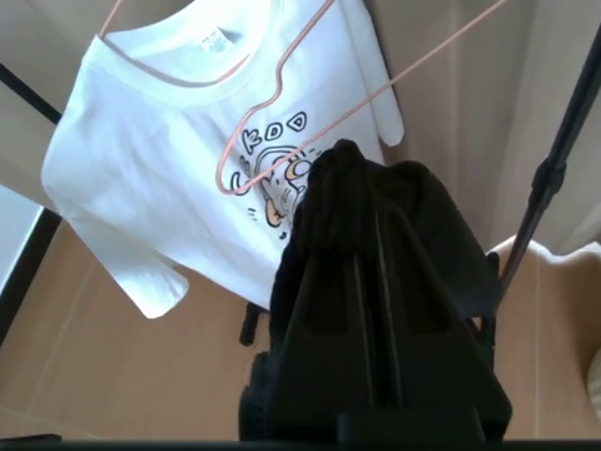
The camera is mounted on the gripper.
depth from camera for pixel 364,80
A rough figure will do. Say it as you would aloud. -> twenty-four inches
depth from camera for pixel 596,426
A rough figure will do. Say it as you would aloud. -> thirty-eight inches
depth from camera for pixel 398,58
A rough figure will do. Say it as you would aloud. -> twenty-four inches
